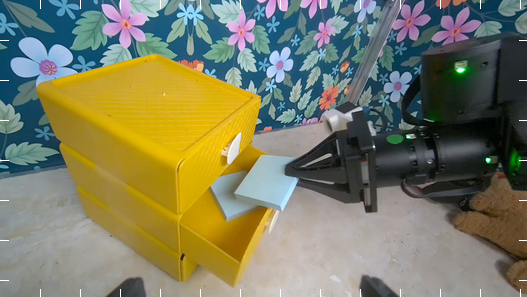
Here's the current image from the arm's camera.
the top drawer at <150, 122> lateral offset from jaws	Left 5 inches
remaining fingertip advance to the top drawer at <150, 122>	7 inches
